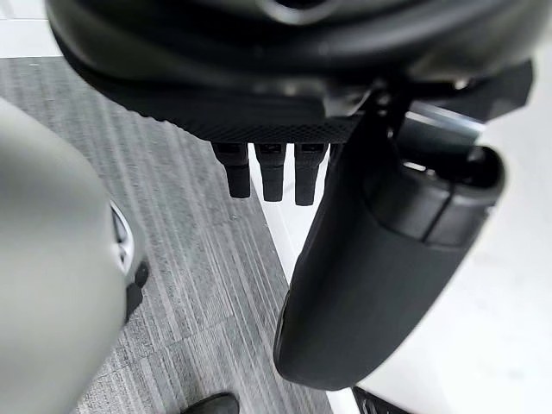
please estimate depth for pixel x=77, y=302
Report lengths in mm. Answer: Roughly 134 millimetres.
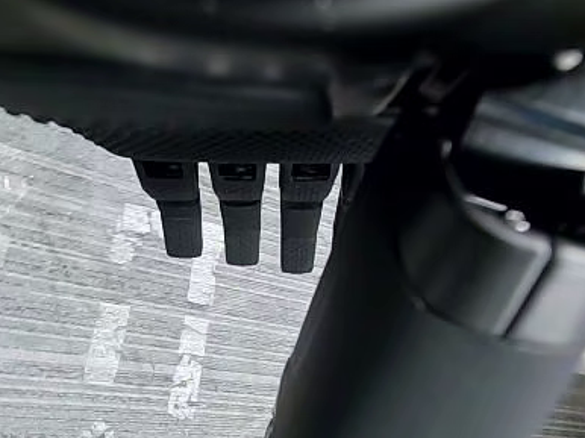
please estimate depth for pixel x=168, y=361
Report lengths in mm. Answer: Roughly 611 millimetres.
